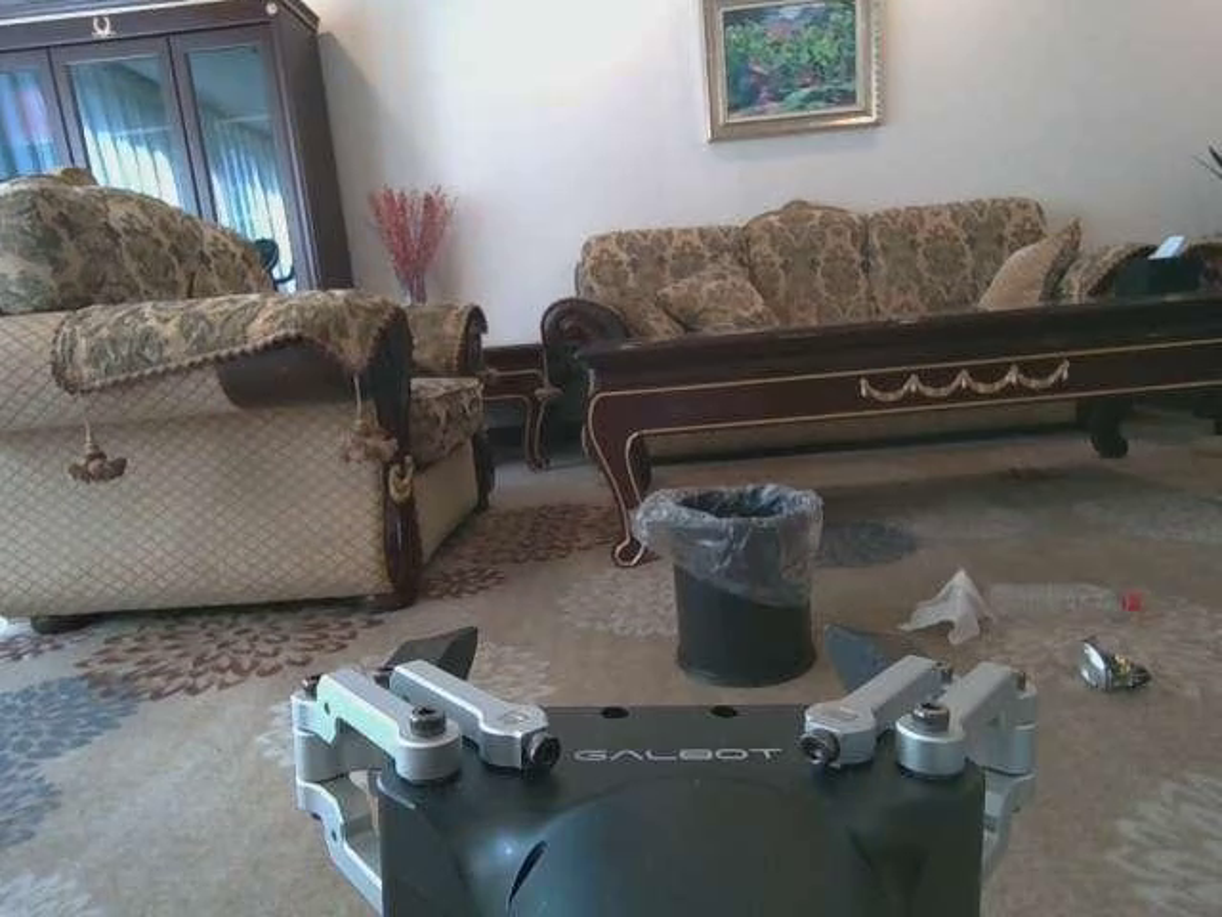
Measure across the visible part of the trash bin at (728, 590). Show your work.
Real size ≈ 33.7 cm
Edges: (728, 490), (728, 684)
Size in pixels = 684 − 490 = 194 px
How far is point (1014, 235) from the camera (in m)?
3.339
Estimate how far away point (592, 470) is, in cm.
296.4
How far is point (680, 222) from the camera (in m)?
3.717
